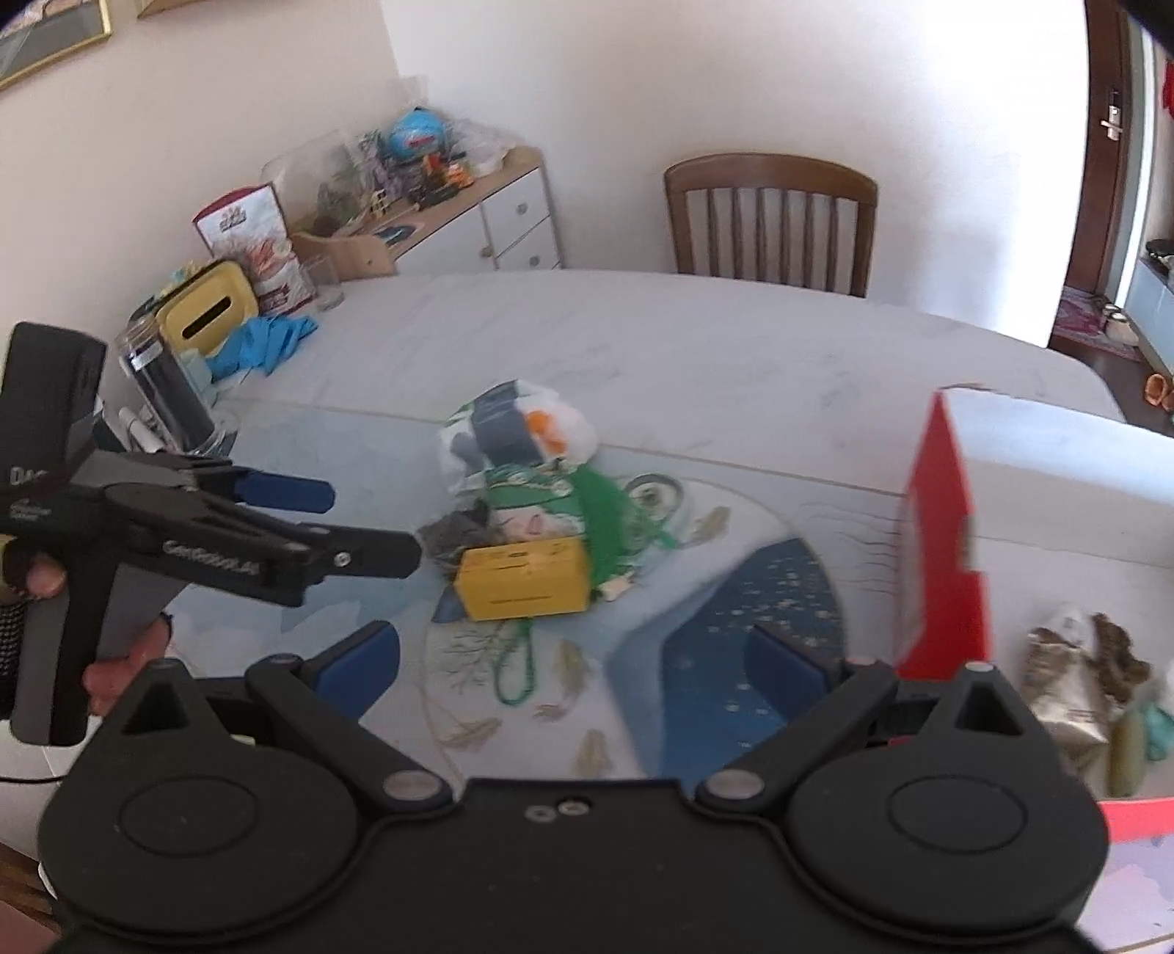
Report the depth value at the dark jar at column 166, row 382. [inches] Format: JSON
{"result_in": 18.2}
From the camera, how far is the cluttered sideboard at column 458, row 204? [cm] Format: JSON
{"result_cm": 97.2}
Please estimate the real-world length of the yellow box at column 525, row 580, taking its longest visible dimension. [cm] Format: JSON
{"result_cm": 8.1}
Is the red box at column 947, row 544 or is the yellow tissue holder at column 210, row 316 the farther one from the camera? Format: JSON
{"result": "yellow tissue holder"}
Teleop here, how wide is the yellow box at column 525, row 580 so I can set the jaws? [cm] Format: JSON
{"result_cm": 4.5}
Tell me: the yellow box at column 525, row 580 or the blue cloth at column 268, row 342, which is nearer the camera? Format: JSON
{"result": "yellow box"}
